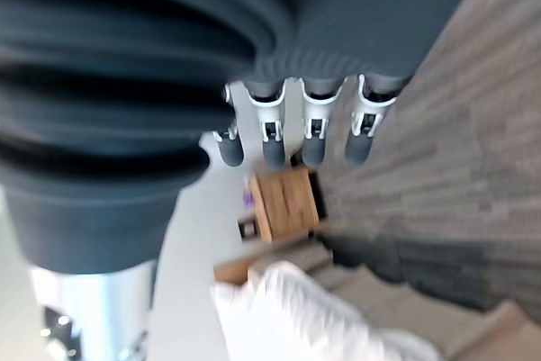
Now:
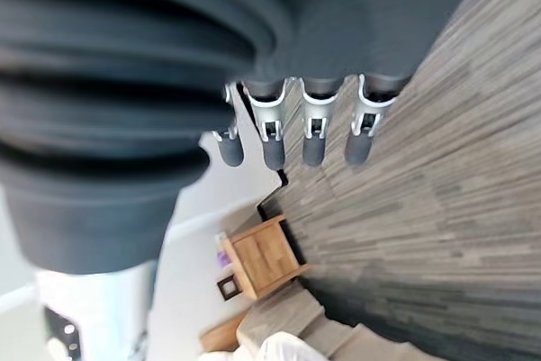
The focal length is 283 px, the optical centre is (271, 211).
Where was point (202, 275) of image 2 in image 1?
[225, 214]
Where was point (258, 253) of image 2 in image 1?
[282, 199]
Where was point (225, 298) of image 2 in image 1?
[243, 238]
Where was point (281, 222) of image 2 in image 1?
[310, 175]
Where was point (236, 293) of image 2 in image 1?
[254, 235]
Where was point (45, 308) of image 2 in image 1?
on the gripper
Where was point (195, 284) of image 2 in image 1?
[218, 218]
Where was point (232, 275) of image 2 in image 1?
[254, 219]
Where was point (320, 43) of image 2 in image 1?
on the gripper
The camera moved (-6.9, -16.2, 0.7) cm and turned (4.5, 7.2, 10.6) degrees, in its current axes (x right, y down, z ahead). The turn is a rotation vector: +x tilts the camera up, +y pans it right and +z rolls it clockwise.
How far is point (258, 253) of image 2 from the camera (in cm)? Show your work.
Match in image 1: (282, 199)
Lens distortion: small
Corrected for the turn = (282, 199) rotated by (-4.5, -7.2, -10.6) degrees = (246, 223)
Parallax in y = 223 − 253 = -30 px
Pixels from centre = 223 − 211 = 12 px
Depth = (focal length × move down − pixels from centre × move ahead) ÷ parallax = (283 × (-16.2) − 12 × 0.7) ÷ (-30) = (-4584.6 − 8.4) ÷ (-30) = -4593 ÷ (-30) = 153.1 cm
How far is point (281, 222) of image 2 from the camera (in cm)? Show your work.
Match in image 1: (310, 175)
Lens distortion: small
Corrected for the turn = (310, 175) rotated by (-4.5, -7.2, -10.6) degrees = (269, 194)
Parallax in y = 194 − 222 = -28 px
Pixels from centre = 194 − 211 = -17 px
Depth = (focal length × move down − pixels from centre × move ahead) ÷ parallax = (283 × (-16.2) − (-17) × 0.7) ÷ (-28) = (-4584.6 − (-11.9)) ÷ (-28) = -4572.7 ÷ (-28) = 163.3 cm
